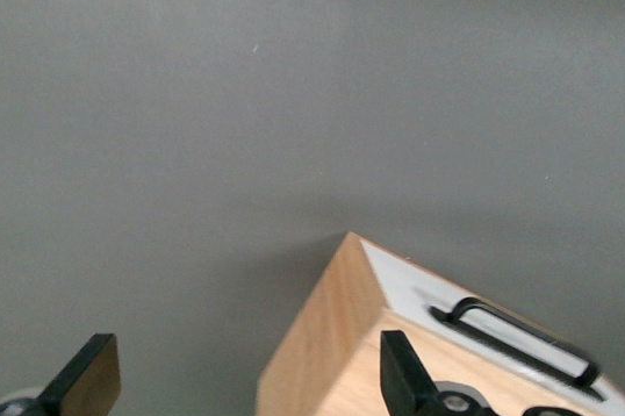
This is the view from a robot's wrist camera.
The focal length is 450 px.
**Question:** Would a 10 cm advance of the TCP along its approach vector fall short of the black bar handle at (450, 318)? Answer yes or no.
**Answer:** Yes.

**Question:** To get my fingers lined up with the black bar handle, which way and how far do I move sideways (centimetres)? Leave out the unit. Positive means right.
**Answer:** 17.5

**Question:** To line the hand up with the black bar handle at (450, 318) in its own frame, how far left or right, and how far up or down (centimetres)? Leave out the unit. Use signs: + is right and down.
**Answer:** 17.5, 8.5

